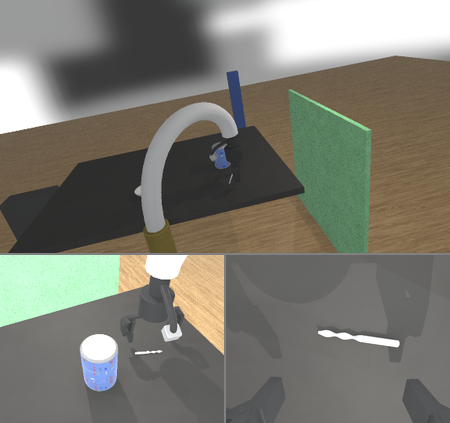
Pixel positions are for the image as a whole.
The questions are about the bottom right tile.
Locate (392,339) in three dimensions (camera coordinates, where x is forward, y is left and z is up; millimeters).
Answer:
(121, -47, 0)

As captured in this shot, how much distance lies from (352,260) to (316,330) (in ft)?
0.197

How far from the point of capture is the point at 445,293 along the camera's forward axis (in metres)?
0.104

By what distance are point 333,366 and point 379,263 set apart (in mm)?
94

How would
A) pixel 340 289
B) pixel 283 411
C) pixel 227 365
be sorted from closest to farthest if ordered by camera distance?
pixel 340 289
pixel 227 365
pixel 283 411

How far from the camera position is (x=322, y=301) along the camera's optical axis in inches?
4.38

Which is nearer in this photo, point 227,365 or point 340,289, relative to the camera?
point 340,289

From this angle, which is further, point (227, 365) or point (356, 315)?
point (227, 365)

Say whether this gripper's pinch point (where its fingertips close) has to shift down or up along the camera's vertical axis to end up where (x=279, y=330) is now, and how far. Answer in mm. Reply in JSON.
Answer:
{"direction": "up", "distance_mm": 48}

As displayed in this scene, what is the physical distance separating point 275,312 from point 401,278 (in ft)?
0.333

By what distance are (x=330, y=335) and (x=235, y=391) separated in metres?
0.130

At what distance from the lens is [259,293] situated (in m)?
0.111

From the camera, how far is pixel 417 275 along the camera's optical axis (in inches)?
3.94

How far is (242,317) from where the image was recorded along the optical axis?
0.395ft

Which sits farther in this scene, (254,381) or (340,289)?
(254,381)

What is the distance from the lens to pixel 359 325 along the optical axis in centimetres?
11.8

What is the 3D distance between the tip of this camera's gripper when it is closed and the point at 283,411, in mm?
97

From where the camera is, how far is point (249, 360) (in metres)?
0.138

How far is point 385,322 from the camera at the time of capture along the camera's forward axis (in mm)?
115

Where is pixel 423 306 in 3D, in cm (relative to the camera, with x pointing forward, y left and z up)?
(10.9, -6.6, 2.5)

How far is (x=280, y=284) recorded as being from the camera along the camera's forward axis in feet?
0.352

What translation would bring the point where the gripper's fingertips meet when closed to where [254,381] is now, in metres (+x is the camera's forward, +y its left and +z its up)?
(0.036, 0.093, -0.005)

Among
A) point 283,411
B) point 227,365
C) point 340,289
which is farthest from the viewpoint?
point 283,411

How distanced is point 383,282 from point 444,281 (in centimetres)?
4.3

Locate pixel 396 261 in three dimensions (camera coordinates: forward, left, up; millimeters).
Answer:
(97, -40, 54)

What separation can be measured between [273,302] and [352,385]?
0.107 metres
